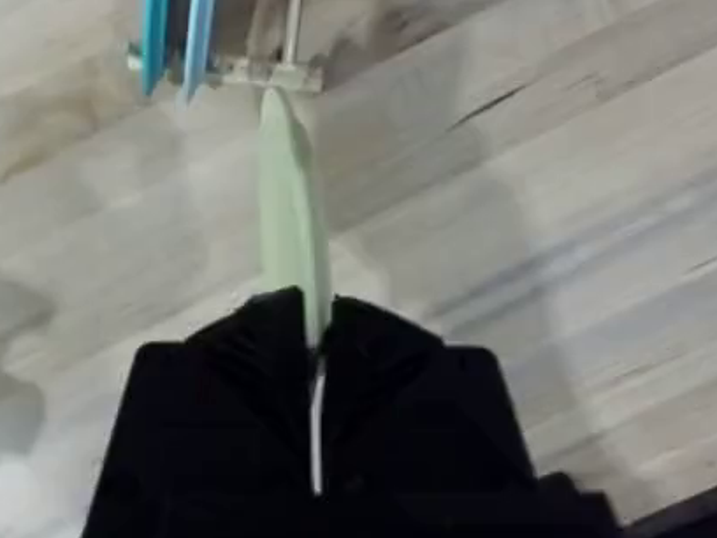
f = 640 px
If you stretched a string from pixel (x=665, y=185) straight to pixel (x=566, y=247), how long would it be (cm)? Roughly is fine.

Somewhere around 8 centimetres.

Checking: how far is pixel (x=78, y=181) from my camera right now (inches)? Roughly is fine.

17 inches from the camera.

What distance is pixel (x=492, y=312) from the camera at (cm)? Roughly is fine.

Maybe 48 centimetres.

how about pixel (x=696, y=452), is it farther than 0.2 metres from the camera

yes

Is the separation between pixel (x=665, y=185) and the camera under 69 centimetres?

yes

